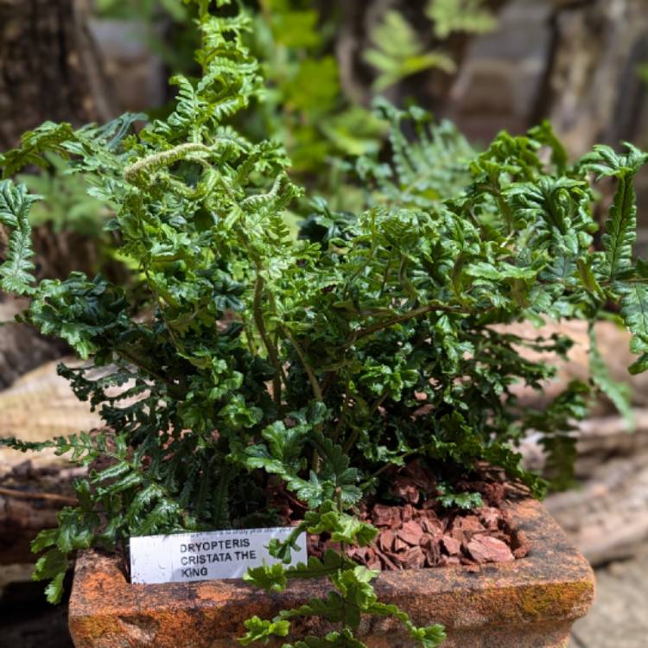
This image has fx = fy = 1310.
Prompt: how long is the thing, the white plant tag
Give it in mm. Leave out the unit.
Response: 84

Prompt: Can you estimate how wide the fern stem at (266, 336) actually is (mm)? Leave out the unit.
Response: 3

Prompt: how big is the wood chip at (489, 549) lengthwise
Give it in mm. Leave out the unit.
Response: 24

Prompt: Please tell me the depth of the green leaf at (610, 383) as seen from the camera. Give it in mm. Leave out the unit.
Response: 781

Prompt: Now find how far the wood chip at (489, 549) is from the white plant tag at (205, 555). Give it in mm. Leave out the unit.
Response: 140

